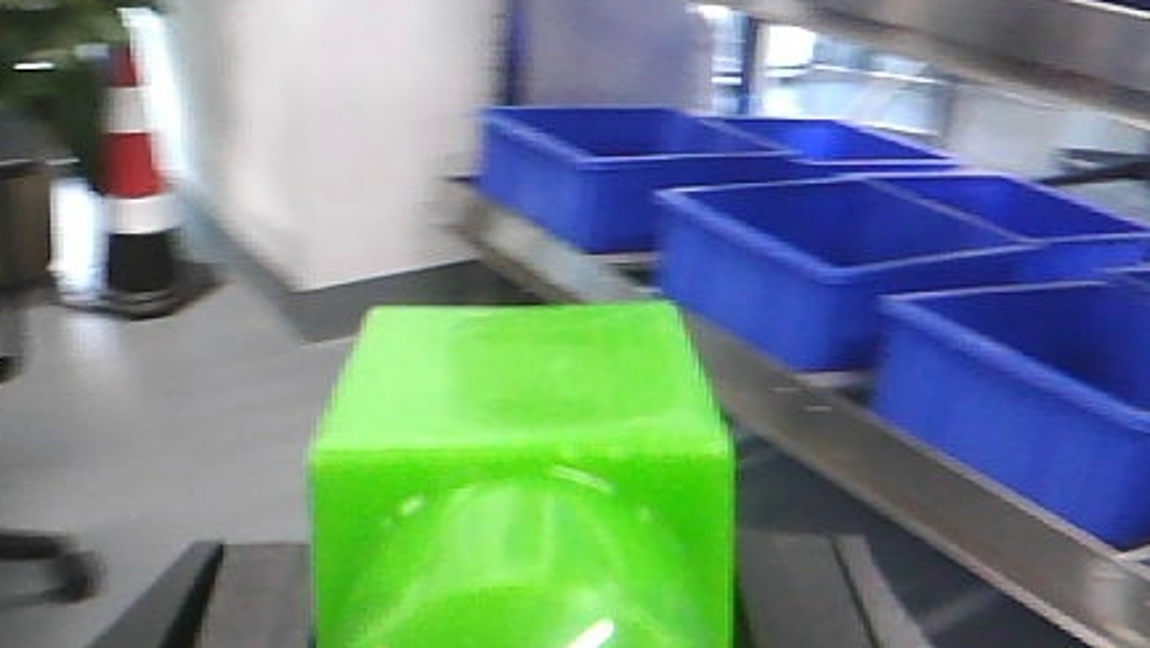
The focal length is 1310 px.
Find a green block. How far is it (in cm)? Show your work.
Pixel: (519, 553)
Endpoints: (314, 625), (734, 625)
Size in pixels = 734 − 314 = 420 px
True size ≈ 2.9 cm
Distance = focal length × true size ÷ size in pixels = 1310 × 2.9 ÷ 420 = 9.0 cm
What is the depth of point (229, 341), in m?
2.675
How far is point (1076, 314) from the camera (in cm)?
172.1
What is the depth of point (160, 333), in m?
2.707
